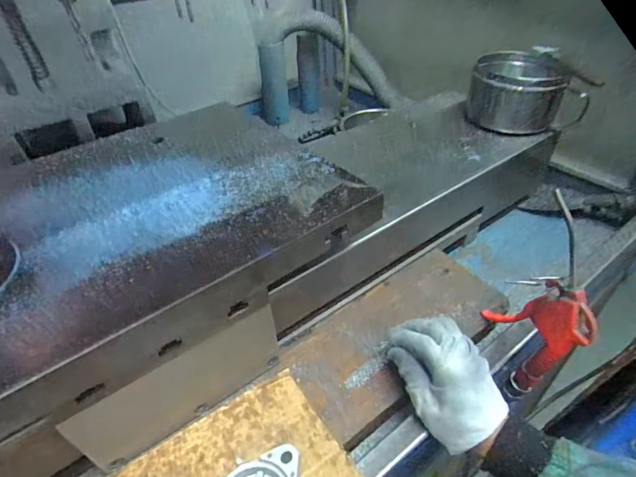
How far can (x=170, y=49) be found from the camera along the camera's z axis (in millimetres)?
880

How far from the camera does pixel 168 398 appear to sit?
364 mm

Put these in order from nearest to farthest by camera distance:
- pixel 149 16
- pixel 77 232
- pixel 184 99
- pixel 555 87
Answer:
1. pixel 77 232
2. pixel 555 87
3. pixel 149 16
4. pixel 184 99

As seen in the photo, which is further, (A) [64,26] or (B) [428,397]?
(A) [64,26]

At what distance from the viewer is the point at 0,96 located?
0.552 metres

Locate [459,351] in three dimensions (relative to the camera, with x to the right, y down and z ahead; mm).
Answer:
(131, 105, 363)

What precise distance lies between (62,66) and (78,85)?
31mm

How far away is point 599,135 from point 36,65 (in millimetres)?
992

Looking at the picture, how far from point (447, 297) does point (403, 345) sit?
5.63 inches

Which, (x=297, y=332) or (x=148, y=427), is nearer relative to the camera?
(x=148, y=427)

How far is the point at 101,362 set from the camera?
27.2 centimetres

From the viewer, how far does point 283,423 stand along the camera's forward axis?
368 mm

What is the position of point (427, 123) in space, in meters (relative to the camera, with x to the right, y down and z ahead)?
(0.195, -0.205, 0.700)

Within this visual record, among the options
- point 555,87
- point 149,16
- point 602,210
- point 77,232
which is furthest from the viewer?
point 149,16

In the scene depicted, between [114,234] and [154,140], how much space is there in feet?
0.599

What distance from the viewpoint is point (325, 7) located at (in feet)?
3.162

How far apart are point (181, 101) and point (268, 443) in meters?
0.812

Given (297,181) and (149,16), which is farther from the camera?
(149,16)

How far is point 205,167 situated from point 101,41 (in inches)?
14.02

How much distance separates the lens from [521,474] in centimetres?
32.3

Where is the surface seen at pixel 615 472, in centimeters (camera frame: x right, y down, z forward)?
(22.9, 18.1, 30.3)

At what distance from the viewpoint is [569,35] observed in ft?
2.097

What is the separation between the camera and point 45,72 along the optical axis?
1.882 ft
